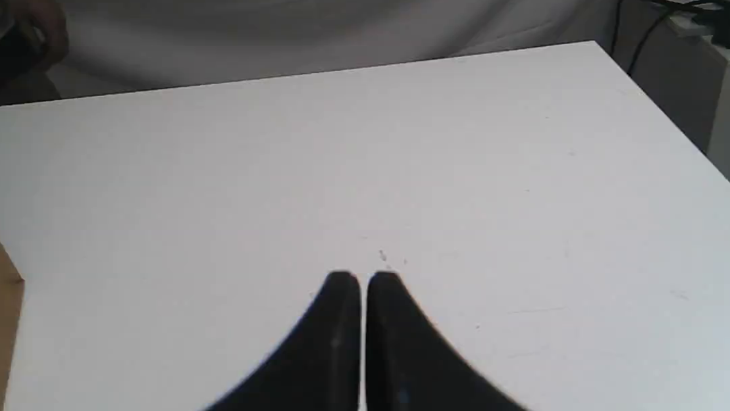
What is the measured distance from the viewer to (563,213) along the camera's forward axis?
17.54 inches

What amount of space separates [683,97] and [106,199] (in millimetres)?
946

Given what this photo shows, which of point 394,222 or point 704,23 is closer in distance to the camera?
point 394,222

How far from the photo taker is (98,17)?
3.702 ft

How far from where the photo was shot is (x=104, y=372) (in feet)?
1.218

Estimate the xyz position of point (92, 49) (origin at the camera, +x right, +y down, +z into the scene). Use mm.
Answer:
(-517, -297, 1151)

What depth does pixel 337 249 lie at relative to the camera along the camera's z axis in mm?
440

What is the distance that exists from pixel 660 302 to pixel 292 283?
0.751ft

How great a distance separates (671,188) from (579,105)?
14.5 cm

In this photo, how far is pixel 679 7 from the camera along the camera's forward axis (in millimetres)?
1059

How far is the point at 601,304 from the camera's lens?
1.225 feet

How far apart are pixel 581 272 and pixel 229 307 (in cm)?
22.8

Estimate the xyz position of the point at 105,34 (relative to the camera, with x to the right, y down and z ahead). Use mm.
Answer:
(-490, -323, 1144)

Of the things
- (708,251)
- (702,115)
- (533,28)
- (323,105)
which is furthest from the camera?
(533,28)

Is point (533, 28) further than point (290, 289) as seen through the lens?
Yes

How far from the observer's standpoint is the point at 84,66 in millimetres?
1175

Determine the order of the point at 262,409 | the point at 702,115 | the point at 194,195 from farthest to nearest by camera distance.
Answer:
the point at 702,115
the point at 194,195
the point at 262,409

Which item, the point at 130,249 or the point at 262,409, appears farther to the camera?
the point at 130,249

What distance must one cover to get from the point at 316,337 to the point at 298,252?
0.356 metres

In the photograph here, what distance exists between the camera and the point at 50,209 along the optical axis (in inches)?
20.51

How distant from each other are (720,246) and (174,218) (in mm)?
393

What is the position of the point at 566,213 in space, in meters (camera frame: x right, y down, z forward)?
(0.146, 0.005, 0.445)

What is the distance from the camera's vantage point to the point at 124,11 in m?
1.119
